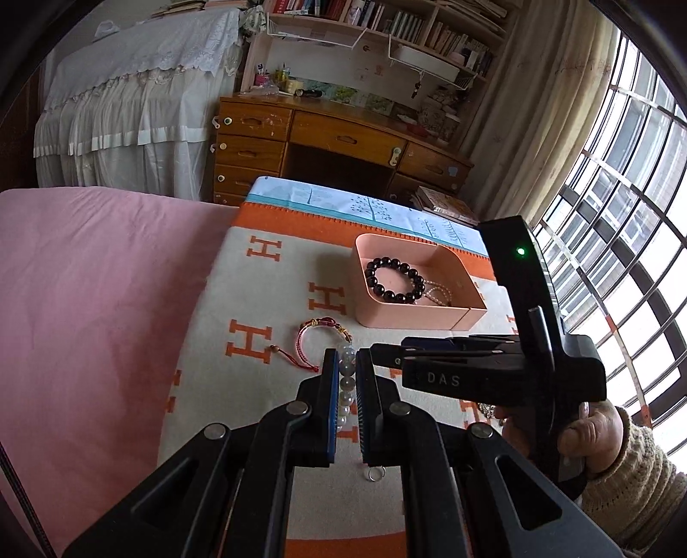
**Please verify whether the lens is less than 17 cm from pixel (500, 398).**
Yes.

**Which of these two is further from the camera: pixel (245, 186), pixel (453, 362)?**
pixel (245, 186)

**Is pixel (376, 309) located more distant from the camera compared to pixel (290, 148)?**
No.

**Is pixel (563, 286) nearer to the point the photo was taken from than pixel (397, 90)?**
Yes.

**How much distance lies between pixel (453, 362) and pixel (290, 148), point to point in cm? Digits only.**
119.0

